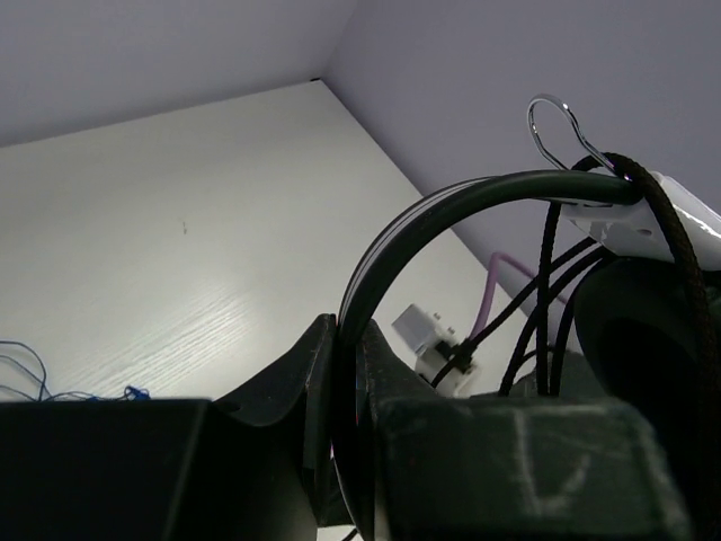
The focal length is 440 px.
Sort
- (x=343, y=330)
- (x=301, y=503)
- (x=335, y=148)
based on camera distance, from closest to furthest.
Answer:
(x=301, y=503)
(x=343, y=330)
(x=335, y=148)

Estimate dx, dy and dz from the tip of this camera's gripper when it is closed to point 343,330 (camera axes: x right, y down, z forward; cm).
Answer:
(0.0, -0.1, -2.8)

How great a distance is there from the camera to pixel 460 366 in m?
0.308

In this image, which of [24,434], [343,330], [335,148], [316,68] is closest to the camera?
[24,434]

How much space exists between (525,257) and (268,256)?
48.4 centimetres

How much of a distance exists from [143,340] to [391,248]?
463 mm

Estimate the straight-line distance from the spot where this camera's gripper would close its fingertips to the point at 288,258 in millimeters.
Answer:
513

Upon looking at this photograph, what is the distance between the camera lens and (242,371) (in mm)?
535

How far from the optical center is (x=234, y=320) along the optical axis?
1.845 feet

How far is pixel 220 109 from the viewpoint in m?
0.727

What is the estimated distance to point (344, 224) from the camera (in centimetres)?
74.0

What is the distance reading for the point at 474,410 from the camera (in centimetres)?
3.3

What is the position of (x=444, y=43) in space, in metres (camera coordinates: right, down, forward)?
(0.137, -0.397, 0.744)

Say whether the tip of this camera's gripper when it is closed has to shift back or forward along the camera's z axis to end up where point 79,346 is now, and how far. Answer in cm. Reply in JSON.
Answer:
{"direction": "forward", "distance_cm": 31.2}

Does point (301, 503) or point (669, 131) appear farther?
point (669, 131)

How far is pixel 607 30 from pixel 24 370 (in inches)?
32.10

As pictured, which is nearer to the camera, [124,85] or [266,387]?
[266,387]

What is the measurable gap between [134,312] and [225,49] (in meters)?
0.416

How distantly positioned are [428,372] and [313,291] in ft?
1.180

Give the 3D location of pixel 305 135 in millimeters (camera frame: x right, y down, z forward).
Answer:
(-106, -256, 801)

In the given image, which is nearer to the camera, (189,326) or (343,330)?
(343,330)

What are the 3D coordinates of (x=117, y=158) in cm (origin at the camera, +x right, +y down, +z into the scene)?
(-33.3, -16.0, 59.2)

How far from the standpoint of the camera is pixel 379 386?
0.279 ft

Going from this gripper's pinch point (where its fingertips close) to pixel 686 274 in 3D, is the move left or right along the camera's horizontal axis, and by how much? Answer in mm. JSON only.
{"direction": "right", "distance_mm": 95}

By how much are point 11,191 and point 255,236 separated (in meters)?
0.287

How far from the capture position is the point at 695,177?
2.020ft

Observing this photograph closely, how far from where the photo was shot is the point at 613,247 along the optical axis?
148mm
